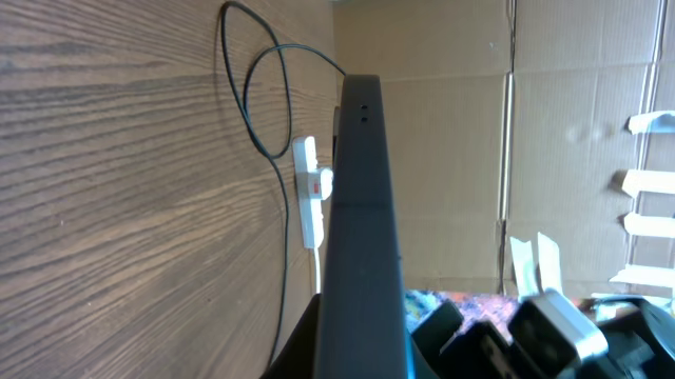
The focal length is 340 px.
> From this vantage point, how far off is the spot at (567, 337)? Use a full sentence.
From where the picture was taken, the spot at (567, 337) is about 19.4 centimeters away.
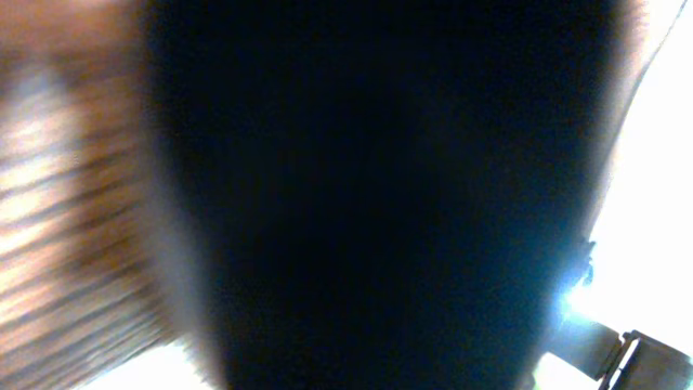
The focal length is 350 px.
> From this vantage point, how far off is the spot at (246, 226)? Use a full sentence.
From where the picture was taken, the spot at (246, 226) is about 7.7 centimeters away.
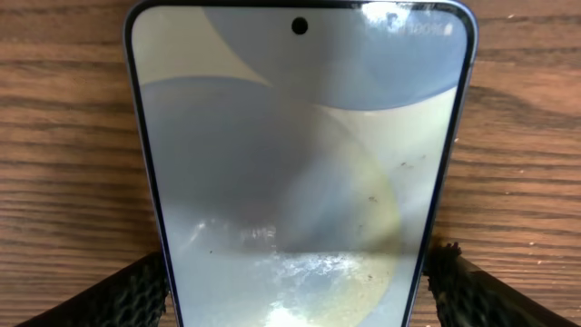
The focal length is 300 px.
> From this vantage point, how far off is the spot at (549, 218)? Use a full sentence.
From where the picture was taken, the spot at (549, 218) is about 9.2 centimeters away.
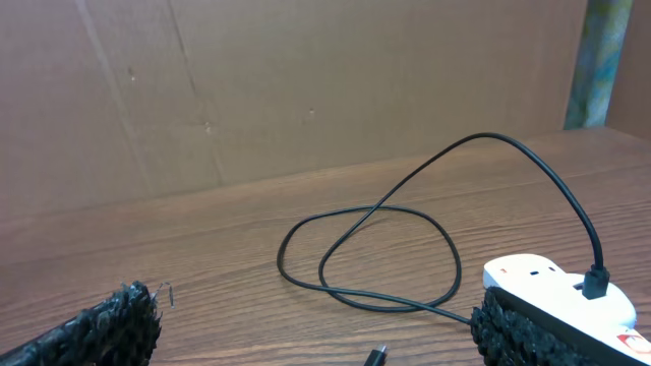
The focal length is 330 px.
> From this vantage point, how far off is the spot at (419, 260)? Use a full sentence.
From where the picture was taken, the spot at (419, 260) is about 36.2 centimeters away.
